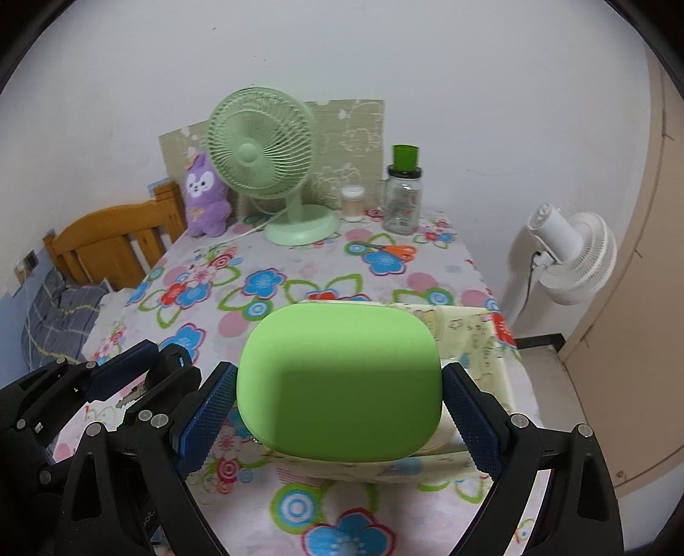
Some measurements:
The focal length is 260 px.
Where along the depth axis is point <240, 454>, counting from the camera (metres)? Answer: Roughly 0.230 metres
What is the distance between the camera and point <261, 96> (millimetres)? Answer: Roughly 311 millimetres
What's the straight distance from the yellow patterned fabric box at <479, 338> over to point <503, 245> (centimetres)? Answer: Roughly 63.4 centimetres
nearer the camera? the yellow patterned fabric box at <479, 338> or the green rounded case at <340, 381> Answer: The green rounded case
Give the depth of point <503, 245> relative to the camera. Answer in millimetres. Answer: Roughly 709 millimetres
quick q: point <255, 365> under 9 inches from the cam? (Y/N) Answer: Y
